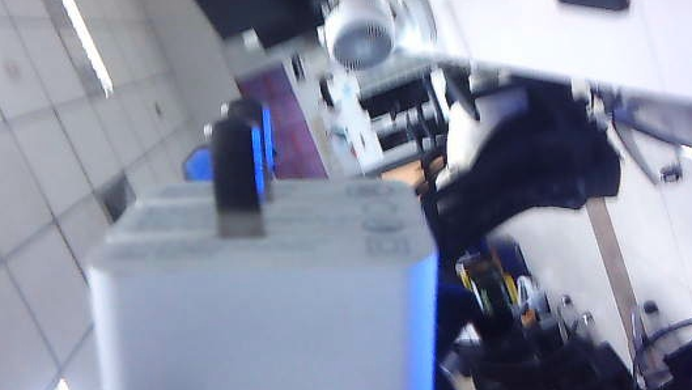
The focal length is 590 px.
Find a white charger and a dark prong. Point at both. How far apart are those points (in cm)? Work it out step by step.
White charger: at (262, 331), depth ~ 7.9 cm
Dark prong: at (237, 170), depth ~ 9.3 cm
Offset in the image plane ~ 2.1 cm
Depth offset = 9.3 - 7.9 = 1.4 cm
Total distance = sqrt(offset in the image plane**2 + depth offset**2) = sqrt(2.1**2 + 1.4**2) = 2.5 cm
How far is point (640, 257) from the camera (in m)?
2.543
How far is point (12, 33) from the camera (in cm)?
340.5
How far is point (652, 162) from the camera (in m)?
2.128
